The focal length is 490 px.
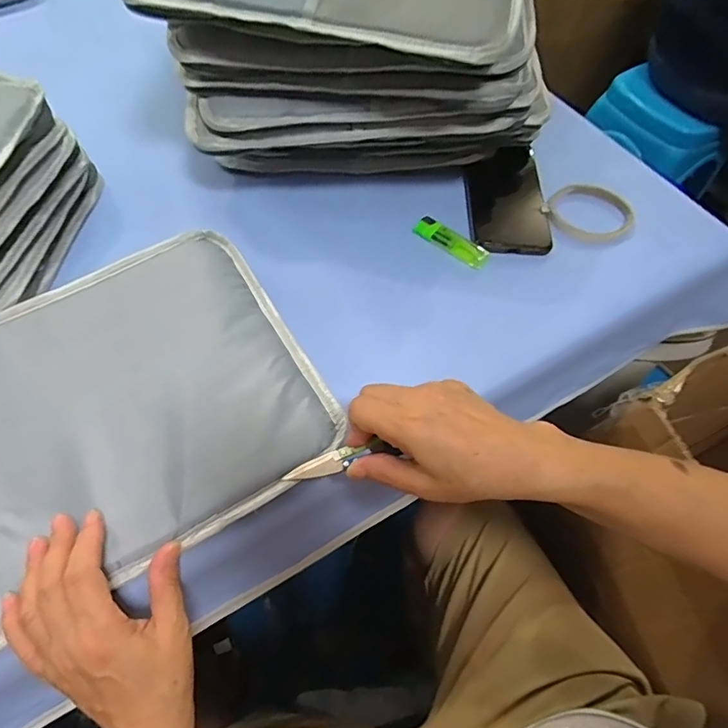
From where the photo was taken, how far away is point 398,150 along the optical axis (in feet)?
1.72

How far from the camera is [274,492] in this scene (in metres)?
0.33

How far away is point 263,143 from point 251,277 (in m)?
0.15

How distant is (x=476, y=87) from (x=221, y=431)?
0.36 metres

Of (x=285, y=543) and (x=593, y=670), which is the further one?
(x=593, y=670)

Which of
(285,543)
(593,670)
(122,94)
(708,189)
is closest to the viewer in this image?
(285,543)

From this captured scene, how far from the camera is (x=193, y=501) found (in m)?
0.33

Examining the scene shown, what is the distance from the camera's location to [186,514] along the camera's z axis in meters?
0.33

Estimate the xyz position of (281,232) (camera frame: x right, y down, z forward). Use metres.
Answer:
(-0.086, -0.130, 0.510)

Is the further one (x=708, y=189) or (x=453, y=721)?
(x=708, y=189)

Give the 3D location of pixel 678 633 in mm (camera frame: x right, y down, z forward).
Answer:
(299, 259, 473)

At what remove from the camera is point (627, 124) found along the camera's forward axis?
1299 mm

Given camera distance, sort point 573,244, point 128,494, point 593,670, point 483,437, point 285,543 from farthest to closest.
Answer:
point 573,244
point 593,670
point 285,543
point 128,494
point 483,437

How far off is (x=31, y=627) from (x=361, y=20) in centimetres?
47.5

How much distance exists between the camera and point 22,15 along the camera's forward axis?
69.0 centimetres

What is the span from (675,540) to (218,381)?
0.33 metres

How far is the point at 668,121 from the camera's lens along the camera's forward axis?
1190 millimetres

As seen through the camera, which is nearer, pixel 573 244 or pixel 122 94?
pixel 573 244

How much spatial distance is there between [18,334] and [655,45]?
4.869ft

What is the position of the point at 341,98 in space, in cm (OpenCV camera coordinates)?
(-2.3, -23.5, 46.7)

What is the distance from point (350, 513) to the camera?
432 mm

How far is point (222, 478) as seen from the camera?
342 millimetres

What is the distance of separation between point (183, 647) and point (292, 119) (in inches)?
17.24
